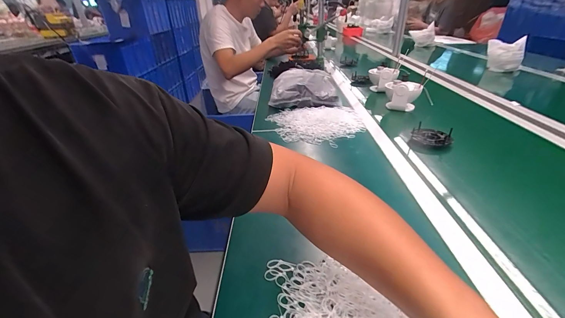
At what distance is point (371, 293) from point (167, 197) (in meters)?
0.258

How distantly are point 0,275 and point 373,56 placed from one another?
7.785 ft

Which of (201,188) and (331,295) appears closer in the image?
(201,188)

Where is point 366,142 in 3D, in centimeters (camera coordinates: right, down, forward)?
(22.4, -4.5, 72.5)

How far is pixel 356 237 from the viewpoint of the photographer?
10.19 inches

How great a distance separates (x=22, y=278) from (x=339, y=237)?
0.235 metres

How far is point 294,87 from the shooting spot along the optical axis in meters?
0.954

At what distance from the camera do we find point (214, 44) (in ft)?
4.207

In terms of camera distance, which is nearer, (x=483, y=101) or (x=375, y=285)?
(x=375, y=285)

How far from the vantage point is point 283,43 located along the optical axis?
4.033ft

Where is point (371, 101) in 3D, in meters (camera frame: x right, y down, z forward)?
(0.380, -0.244, 1.149)

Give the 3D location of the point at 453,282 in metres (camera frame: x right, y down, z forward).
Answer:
(0.136, 0.098, 0.215)

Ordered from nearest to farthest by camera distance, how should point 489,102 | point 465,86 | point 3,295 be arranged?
1. point 3,295
2. point 489,102
3. point 465,86

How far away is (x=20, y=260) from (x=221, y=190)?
14.4cm

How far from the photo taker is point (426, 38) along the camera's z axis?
77.62 inches

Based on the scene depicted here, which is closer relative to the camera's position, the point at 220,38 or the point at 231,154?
the point at 231,154

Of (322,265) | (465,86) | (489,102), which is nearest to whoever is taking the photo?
(322,265)

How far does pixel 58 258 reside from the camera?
0.510ft

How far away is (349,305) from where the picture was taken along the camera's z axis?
0.318 m

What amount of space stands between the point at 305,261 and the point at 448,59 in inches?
88.98

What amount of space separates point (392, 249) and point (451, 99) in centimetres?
102.7

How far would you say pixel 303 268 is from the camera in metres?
0.388

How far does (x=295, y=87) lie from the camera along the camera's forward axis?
95.3cm
